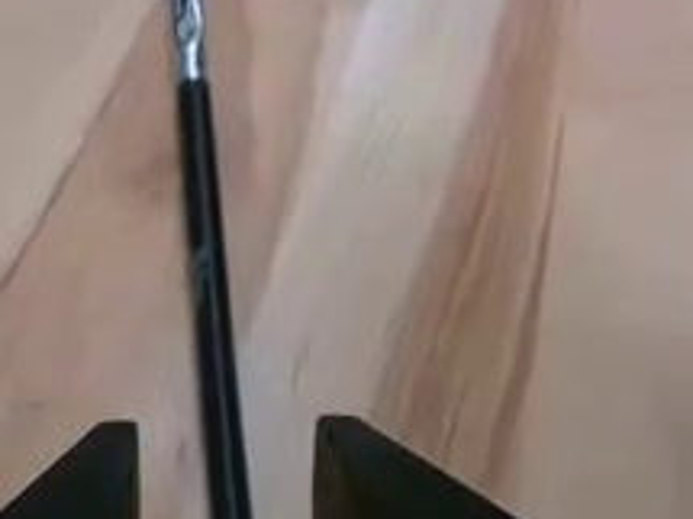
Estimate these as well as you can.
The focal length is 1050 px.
Q: Guess how far the point at (x=172, y=278) is from the lens. A rough figure will do.
A: 173 mm
Q: I'd like the distance from the camera to the black brush at pixel (x=201, y=240). A rough figure will do.
A: 179 mm
Q: For the point at (x=62, y=430) and the point at (x=468, y=33), which is farther from the camera?
A: the point at (x=468, y=33)
Q: Which is at less depth: the point at (x=517, y=107) or the point at (x=230, y=249)?
A: the point at (x=230, y=249)
Q: If I'm looking through this camera, how far away is the point at (x=533, y=227)? A rough figure will do.
A: 198 mm
Q: Is the point at (x=88, y=291) less than 90 mm away from where the picture was taken? Reply YES or NO.
A: NO
Q: Find the distance between the point at (x=533, y=227) and the point at (x=88, y=291). A rough figure will do.
A: 81 mm
Q: What is the Euclidean distance between the black brush at pixel (x=201, y=240) and the point at (x=62, y=430)? A rough figure will do.
A: 44 mm
